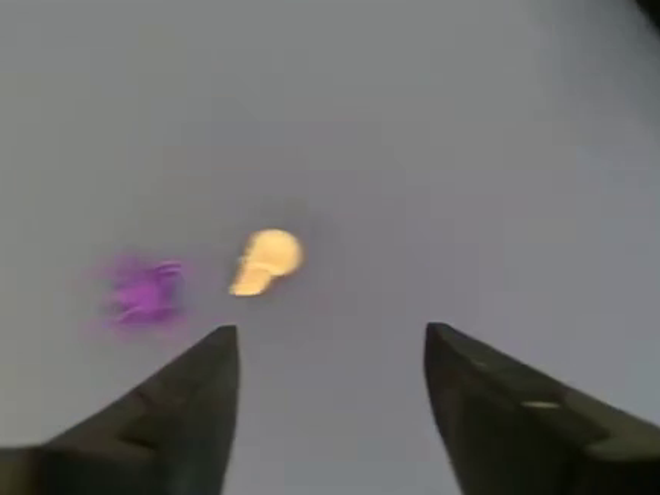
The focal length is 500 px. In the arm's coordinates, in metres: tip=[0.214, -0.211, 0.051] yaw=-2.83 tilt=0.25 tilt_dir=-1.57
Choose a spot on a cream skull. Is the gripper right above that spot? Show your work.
Cream skull: at (271, 260)
Spot straight below the gripper: (301, 305)
Offset right in the picture ≈ -0.011 m
Offset up in the picture ≈ 0.016 m
Picture right, in the arm's axes = (cos(yaw), sin(yaw)) = (cos(-2.83), sin(-2.83)) = (-0.952, -0.307)
Picture up, in the arm's axes = (-sin(yaw), cos(yaw)) = (0.307, -0.952)
Move = offset right × picture right + offset up × picture up = -0.011 × (-0.952, -0.307) + 0.016 × (0.307, -0.952) = (0.015, -0.012) m
Goal = tip + move = (0.214, -0.211) + (0.015, -0.012) = (0.229, -0.223) m
Length of the move = √(0.015² + (-0.012)²) = 0.019 m
Lined up (within 0.02 m)? 0.019 < 0.02, so yes
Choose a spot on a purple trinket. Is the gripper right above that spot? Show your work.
Purple trinket: at (146, 289)
Spot straight below the gripper: (301, 305)
Offset right in the picture ≈ -0.051 m
Offset up in the picture ≈ 0.006 m
Picture right, in the arm's axes = (cos(yaw), sin(yaw)) = (cos(-2.83), sin(-2.83)) = (-0.952, -0.307)
Picture up, in the arm's axes = (-sin(yaw), cos(yaw)) = (0.307, -0.952)
Move = offset right × picture right + offset up × picture up = -0.051 × (-0.952, -0.307) + 0.006 × (0.307, -0.952) = (0.050, 0.010) m
Goal = tip + move = (0.214, -0.211) + (0.050, 0.010) = (0.264, -0.201) m
Length of the move = √(0.050² + 0.010²) = 0.051 m
Lined up (within 0.02 m)? 0.051 ≥ 0.02, so no
